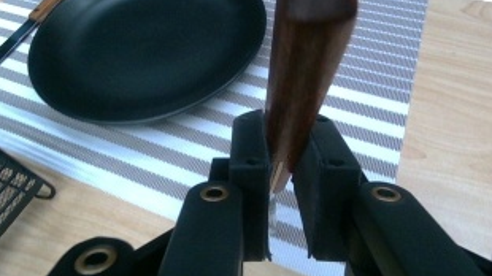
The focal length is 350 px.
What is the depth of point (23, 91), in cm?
31.5
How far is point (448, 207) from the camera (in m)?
0.222
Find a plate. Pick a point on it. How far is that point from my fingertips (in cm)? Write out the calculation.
Where the fingertips would meet: pixel (272, 145), depth: about 11.2 cm
Plate: pixel (146, 42), depth: about 32.3 cm
Ahead = object depth - fingertip depth = 32.3 - 11.2 = 21.1 cm
Right of the fingertips: about -10.1 cm
Down from the fingertips: about -8.4 cm
Total distance = sqrt(ahead^2 + right^2 + down^2) = sqrt(21.1^2 + (-10.1)^2 + (-8.4)^2) = 24.9 cm
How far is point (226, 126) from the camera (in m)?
0.273
